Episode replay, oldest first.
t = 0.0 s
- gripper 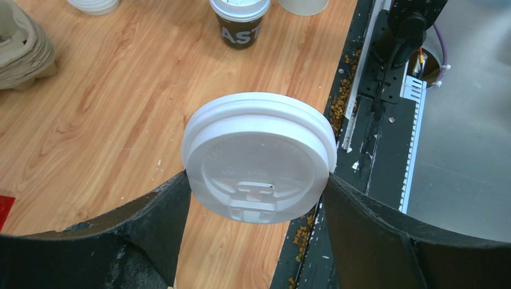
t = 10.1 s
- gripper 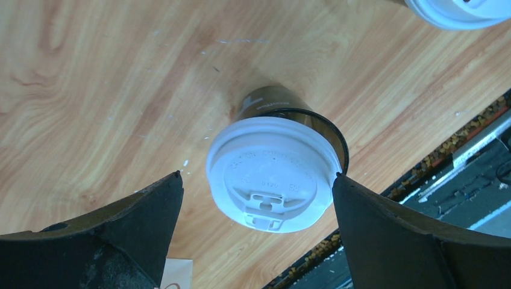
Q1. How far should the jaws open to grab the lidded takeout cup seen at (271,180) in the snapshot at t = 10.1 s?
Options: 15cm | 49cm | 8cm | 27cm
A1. 8cm

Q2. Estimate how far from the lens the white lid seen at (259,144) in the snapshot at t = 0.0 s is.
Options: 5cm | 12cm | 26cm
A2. 12cm

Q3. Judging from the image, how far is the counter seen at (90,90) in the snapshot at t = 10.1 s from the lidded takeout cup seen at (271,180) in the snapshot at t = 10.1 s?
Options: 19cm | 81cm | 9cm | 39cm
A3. 19cm

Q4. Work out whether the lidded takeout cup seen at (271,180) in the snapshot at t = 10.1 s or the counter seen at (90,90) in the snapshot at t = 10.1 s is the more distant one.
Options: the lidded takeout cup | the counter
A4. the counter

